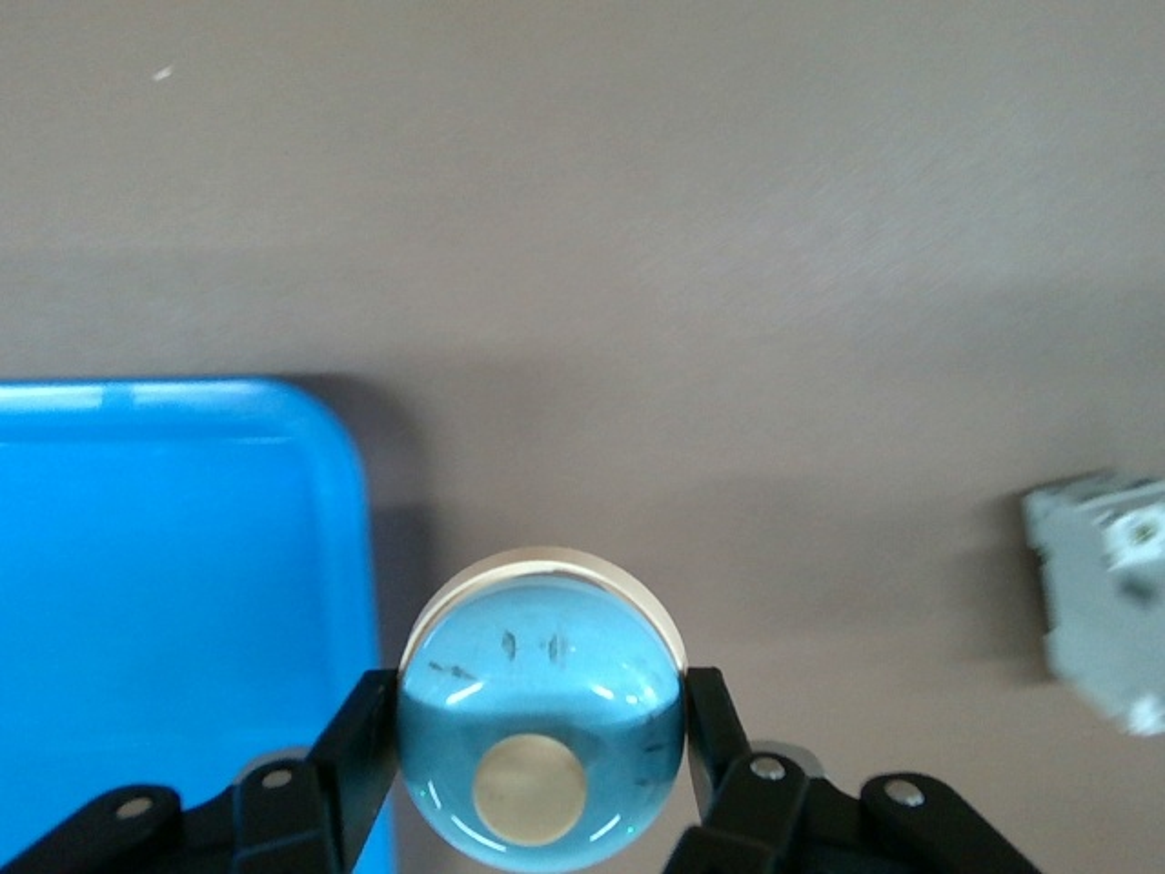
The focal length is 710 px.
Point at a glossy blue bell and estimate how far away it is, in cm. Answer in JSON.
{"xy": [539, 747], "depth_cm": 12.1}
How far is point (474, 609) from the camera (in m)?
0.136
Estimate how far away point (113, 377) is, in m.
0.254
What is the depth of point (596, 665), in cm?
12.9
